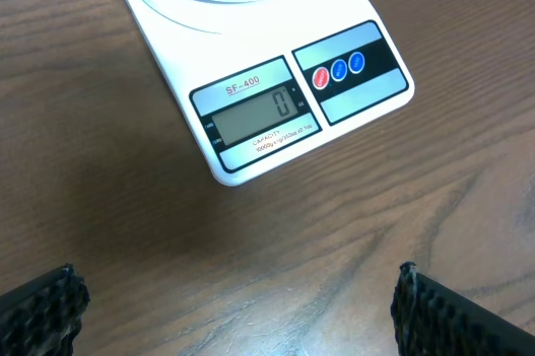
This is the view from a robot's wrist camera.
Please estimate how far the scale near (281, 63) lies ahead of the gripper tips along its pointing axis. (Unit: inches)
5.9 inches
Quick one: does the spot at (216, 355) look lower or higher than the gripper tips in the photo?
Lower
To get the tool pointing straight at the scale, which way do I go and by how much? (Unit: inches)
Right 1.0 inches / up 1.7 inches
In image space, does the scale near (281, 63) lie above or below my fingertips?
Above
